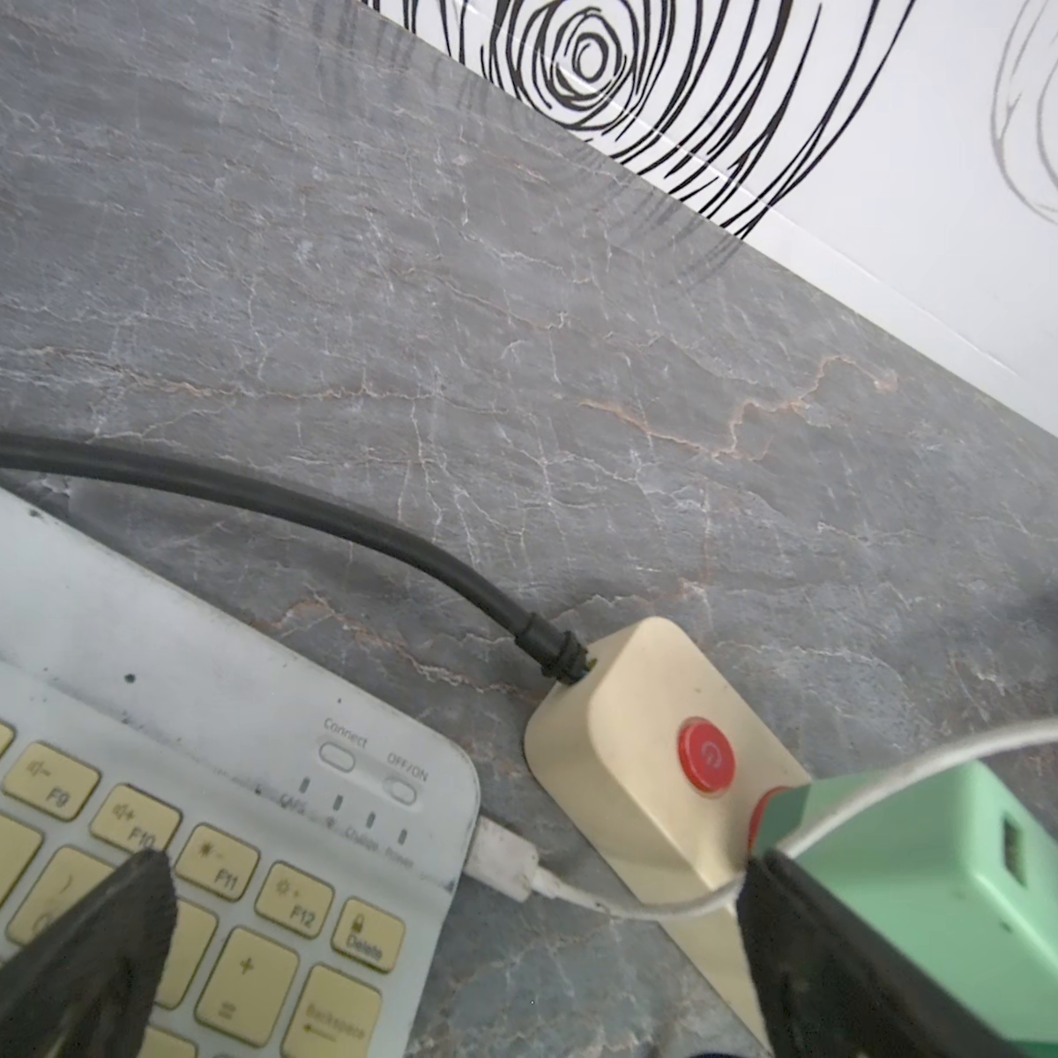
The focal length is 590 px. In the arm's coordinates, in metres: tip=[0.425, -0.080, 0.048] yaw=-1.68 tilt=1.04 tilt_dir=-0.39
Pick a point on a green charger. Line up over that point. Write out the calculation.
Green charger: pixel (945, 865)
Where the gripper would land: (381, 874)
Error right in the image ≈ 0.074 m
Error up in the image ≈ 0.001 m
Image right, in the arm's axes = (cos(yaw), sin(yaw)) = (cos(-1.68), sin(-1.68)) = (-0.109, -0.994)
Image up, in the arm's axes = (-sin(yaw), cos(yaw)) = (0.994, -0.109)
Move = error right × image right + error up × image up = 0.074 × (-0.109, -0.994) + 0.001 × (0.994, -0.109) = (-0.007, -0.074) m
Target = tip + move = (0.425, -0.080) + (-0.007, -0.074) = (0.418, -0.154) m
Length of the move = √((-0.007)² + (-0.074)²) = 0.074 m
Lined up already (within 0.02 m)? 0.074 ≥ 0.02, so no
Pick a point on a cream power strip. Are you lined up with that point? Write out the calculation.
Cream power strip: pixel (657, 758)
Where the gripper would land: (381, 874)
Error right in the image ≈ 0.057 m
Error up in the image ≈ 0.022 m
Image right, in the arm's axes = (cos(yaw), sin(yaw)) = (cos(-1.68), sin(-1.68)) = (-0.109, -0.994)
Image up, in the arm's axes = (-sin(yaw), cos(yaw)) = (0.994, -0.109)
Move = error right × image right + error up × image up = 0.057 × (-0.109, -0.994) + 0.022 × (0.994, -0.109) = (0.016, -0.059) m
Target = tip + move = (0.425, -0.080) + (0.016, -0.059) = (0.441, -0.139) m
Length of the move = √(0.016² + (-0.059)²) = 0.061 m
Lined up (within 0.02 m)? 0.061 ≥ 0.02, so no
